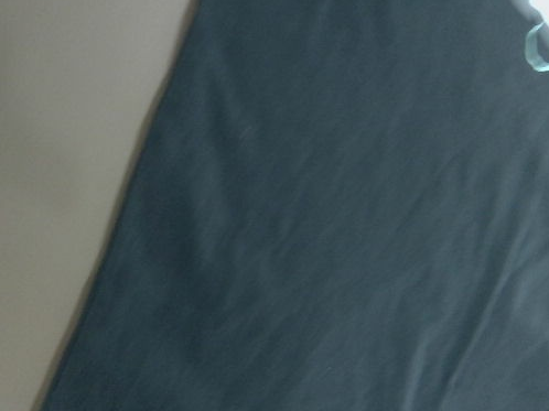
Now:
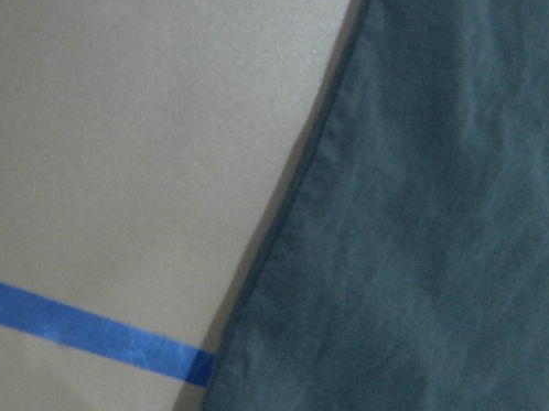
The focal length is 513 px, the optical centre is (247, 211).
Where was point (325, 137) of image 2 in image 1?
[104, 280]
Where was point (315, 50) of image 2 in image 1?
[95, 225]
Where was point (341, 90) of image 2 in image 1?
[113, 250]
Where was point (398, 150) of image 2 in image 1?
[159, 278]
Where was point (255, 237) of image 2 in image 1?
[60, 346]
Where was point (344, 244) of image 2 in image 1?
[123, 342]
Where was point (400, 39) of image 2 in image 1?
[154, 211]
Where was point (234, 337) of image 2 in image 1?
out of view
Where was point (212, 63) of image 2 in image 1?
[20, 246]
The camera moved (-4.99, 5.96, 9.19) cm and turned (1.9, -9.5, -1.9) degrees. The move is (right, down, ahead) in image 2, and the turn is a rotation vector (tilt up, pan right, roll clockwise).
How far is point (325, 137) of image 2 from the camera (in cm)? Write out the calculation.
Match in image 1: (104, 280)
Lens distortion: small
With the camera's turn undone = (104, 280) rotated by (-1.9, 9.5, 1.9) degrees = (190, 292)
Shift in y = 292 − 137 = 155 px
Pixels from centre = 292 − 211 = 81 px
Depth = (focal length × move down − pixels from centre × move ahead) / shift = (513 × 5.96 − 81 × 9.19) / 155 = (3057.48 − 744.39) / 155 = 2313.09 / 155 = 14.9 cm
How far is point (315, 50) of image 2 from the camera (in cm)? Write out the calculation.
Match in image 1: (95, 225)
Lens distortion: small
With the camera's turn undone = (95, 225) rotated by (-1.9, 9.5, 1.9) degrees = (183, 238)
Shift in y = 238 − 50 = 188 px
Pixels from centre = 238 − 211 = 27 px
Depth = (focal length × move down − pixels from centre × move ahead) / shift = (513 × 5.96 − 27 × 9.19) / 188 = (3057.48 − 248.13) / 188 = 2809.35 / 188 = 14.9 cm
